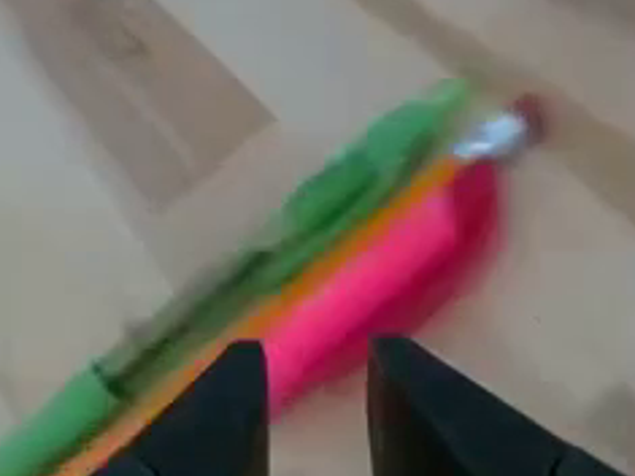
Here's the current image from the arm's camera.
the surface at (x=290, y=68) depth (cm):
21.8
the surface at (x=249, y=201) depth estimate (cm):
20.0
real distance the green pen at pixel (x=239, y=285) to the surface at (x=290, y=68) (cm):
6.5
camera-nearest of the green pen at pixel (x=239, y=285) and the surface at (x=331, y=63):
green pen at pixel (x=239, y=285)
